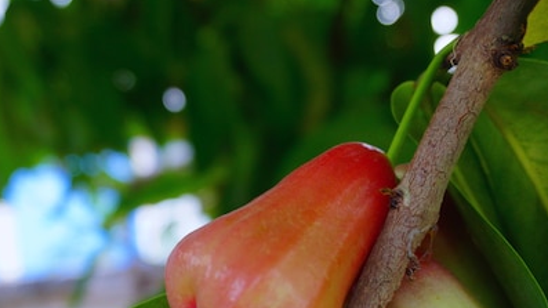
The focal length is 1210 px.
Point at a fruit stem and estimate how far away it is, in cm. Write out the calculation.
Location: (417, 101)
Edge pixels: (388, 159), (454, 39)
Span in pixels = sqrt((454 - 388)^2 + (159 - 39)^2) = 137 px
Physical span: about 3.4 cm
Depth = focal length * physical span / span in pixels = 1210 * 3.4 / 137 = 30.0 cm
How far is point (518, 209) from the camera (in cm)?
31.1
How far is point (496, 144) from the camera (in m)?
0.318
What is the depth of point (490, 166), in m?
0.320
